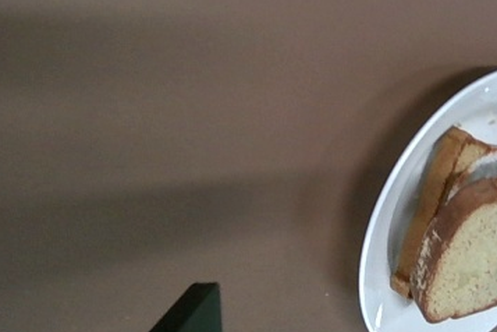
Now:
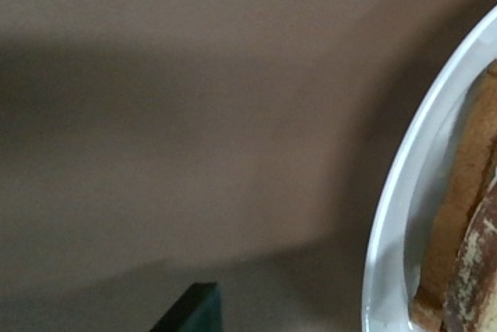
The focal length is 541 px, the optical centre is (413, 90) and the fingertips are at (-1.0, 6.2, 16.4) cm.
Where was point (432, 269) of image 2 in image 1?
[405, 257]
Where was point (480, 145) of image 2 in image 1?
[438, 181]
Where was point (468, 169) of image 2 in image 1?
[430, 196]
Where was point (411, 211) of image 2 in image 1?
[393, 221]
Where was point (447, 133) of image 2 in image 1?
[419, 171]
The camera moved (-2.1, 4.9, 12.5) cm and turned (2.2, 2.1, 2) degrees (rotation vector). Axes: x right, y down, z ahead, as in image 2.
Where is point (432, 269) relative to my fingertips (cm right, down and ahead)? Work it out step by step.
In image 1: (405, 257)
Lens distortion: small
With the camera's turn undone = (405, 257) rotated by (-2.2, -2.1, -2) degrees = (391, 281)
Disparity in x = 391 - 432 = -41 px
Pixels from centre = 391 - 413 = -22 px
Depth = (focal length * move right - pixels from centre * move ahead) / disparity = (541 * (-2.1) - (-22) * 12.5) / (-41) = (-1136.1 - (-275)) / (-41) = -861.1 / (-41) = 21.0 cm
Right of the camera = (x - centre x) * depth / focal length = (432 - 413) * 21.0 / 541 = 0.7 cm
Down from the camera = (y - centre y) * depth / focal length = (269 - 90) * 21.0 / 541 = 6.9 cm
From the fingertips = (right, down, depth) - fingertips = (0.7, 6.9, 21.0) - (-1.0, 6.2, 16.4) = (1.7, 0.7, 4.6) cm
Would closing now pinch that exact spot? no
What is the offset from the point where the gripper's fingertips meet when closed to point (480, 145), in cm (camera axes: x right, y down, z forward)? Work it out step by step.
In image 1: (438, 181)
Lens distortion: small
With the camera's turn undone = (438, 181) rotated by (-2.2, -2.1, -2) degrees = (422, 202)
Disparity in x = 422 - 480 = -58 px
Pixels from centre = 422 - 413 = 9 px
Depth = (focal length * move right - pixels from centre * move ahead) / disparity = (541 * (-2.1) - 9 * 12.5) / (-58) = (-1136.1 - 112.5) / (-58) = -1248.6 / (-58) = 21.5 cm
Right of the camera = (x - centre x) * depth / focal length = (480 - 413) * 21.5 / 541 = 2.7 cm
Down from the camera = (y - centre y) * depth / focal length = (145 - 90) * 21.5 / 541 = 2.2 cm
From the fingertips = (right, down, depth) - fingertips = (2.7, 2.2, 21.5) - (-1.0, 6.2, 16.4) = (3.7, -4.0, 5.1) cm
Would closing now pinch that exact spot? no
